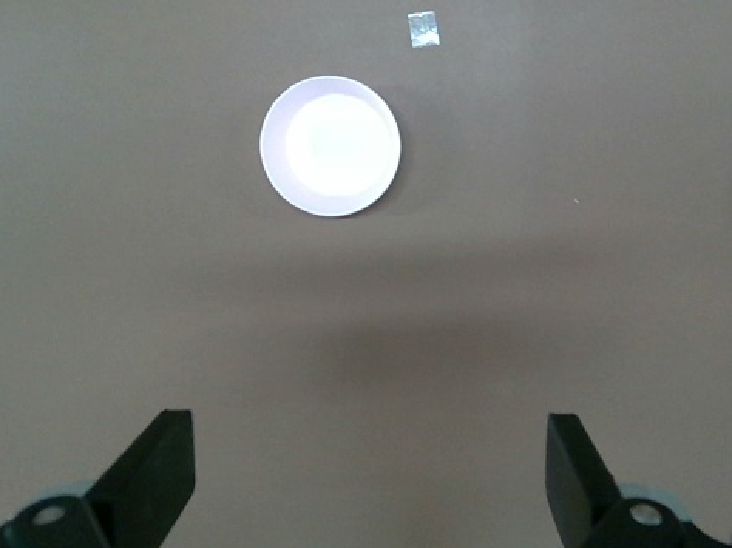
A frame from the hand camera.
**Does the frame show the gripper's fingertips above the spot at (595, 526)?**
yes

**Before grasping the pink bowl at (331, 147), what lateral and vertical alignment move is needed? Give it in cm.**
6.3 left and 7.5 up

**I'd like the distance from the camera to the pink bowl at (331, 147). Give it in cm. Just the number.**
54.9

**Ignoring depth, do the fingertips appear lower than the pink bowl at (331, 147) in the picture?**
yes

